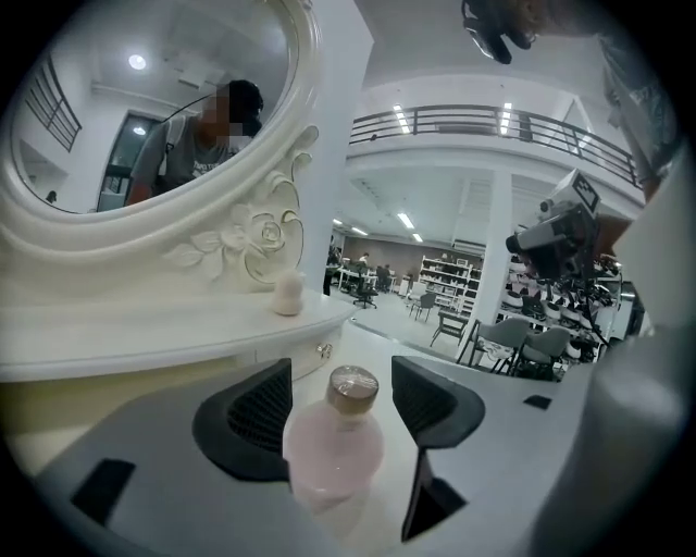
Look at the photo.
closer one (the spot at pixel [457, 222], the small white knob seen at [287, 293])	The small white knob seen at [287, 293].
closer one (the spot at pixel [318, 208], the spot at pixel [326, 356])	The spot at pixel [326, 356].
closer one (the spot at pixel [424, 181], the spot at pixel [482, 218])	The spot at pixel [424, 181].
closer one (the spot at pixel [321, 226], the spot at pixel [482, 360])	The spot at pixel [321, 226].
